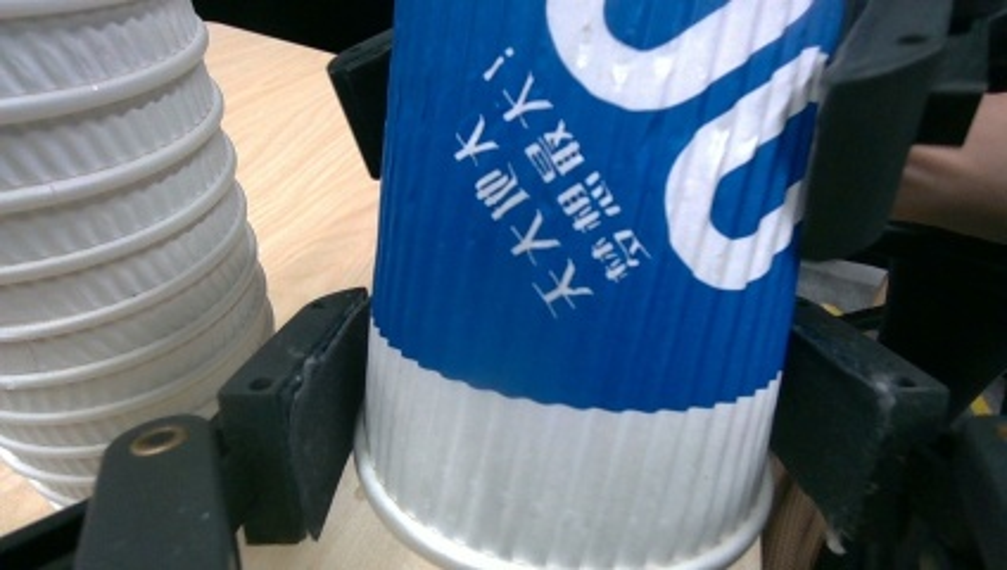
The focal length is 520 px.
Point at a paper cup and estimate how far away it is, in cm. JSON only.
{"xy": [599, 136], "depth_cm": 5.3}
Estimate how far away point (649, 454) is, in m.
0.062
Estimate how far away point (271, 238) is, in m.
0.304
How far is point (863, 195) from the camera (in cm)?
6.1
